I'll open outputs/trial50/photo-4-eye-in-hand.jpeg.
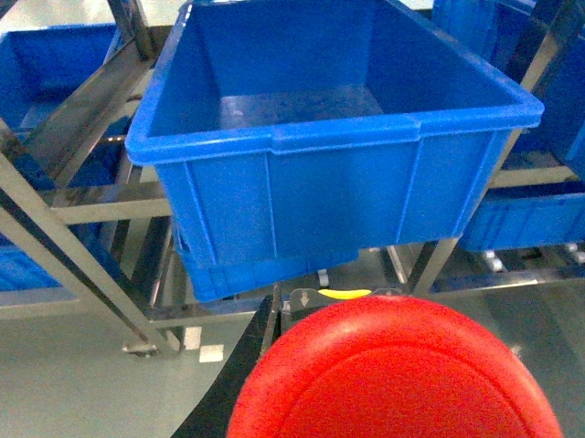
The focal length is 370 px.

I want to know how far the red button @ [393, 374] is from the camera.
63 millimeters

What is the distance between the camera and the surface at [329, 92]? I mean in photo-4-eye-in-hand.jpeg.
740 millimeters

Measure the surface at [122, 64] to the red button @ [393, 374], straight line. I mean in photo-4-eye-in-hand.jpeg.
1079 millimeters

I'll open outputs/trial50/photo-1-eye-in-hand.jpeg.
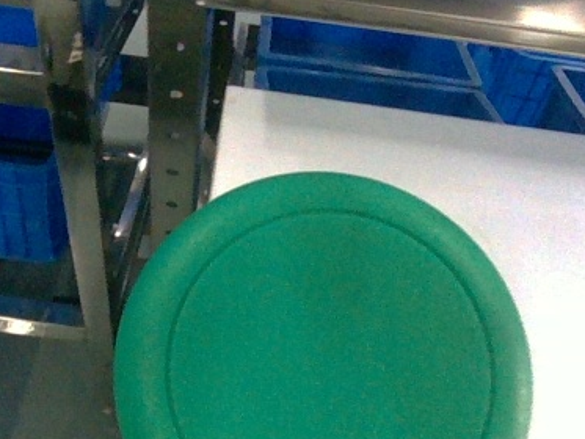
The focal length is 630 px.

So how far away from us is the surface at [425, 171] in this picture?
424 millimeters

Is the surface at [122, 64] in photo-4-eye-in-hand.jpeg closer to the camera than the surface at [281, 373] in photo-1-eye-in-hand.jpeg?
no

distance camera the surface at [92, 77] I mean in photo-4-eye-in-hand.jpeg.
777 millimeters

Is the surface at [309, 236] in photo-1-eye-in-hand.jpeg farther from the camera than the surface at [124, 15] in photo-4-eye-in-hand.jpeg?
no

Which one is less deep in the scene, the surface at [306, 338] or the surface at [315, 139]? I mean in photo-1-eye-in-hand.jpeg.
the surface at [306, 338]

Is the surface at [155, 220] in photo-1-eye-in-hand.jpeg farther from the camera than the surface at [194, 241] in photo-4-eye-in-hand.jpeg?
yes

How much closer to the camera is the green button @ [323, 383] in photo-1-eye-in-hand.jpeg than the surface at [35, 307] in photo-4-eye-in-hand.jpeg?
710 millimeters

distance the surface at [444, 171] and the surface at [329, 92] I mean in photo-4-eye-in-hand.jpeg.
451 millimeters

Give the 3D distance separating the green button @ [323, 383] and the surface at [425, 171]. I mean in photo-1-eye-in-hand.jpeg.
373 millimeters

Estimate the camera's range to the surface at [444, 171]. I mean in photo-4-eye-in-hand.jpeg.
354 millimeters

